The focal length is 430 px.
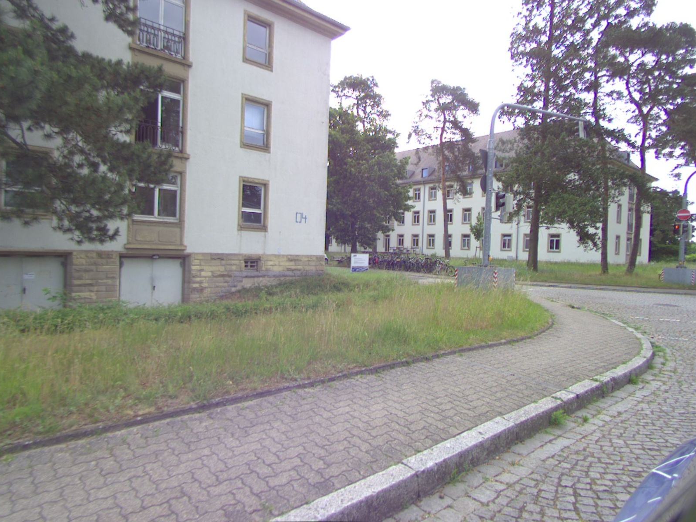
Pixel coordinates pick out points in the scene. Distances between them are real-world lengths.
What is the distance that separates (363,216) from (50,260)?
24.9m

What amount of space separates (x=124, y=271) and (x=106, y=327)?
11.0 m

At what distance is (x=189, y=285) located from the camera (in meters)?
17.0

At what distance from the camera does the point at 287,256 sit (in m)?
20.1

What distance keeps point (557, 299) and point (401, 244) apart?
54.8 metres

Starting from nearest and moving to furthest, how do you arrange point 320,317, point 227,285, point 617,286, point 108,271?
point 320,317
point 108,271
point 227,285
point 617,286

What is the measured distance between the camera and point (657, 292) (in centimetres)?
1959

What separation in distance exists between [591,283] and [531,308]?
51.6 ft

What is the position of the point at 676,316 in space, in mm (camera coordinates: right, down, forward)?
(8858, 1437, 12352)

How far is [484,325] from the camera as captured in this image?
7.80m

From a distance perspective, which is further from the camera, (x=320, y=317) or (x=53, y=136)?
(x=53, y=136)

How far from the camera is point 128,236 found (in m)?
15.2

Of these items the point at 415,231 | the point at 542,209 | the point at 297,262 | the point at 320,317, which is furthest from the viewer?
the point at 415,231

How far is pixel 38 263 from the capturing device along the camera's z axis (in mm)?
13757

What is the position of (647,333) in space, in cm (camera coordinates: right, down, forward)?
(581, 136, 885)

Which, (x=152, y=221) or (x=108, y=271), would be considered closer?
(x=108, y=271)

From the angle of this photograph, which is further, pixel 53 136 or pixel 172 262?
pixel 172 262

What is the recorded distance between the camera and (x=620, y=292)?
18.8 meters

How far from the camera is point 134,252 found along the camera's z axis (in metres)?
15.4

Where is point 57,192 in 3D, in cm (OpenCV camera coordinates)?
(-531, -121, 753)

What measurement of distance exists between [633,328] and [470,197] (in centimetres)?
5324

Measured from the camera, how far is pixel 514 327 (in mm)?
7909

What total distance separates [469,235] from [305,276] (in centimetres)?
4515
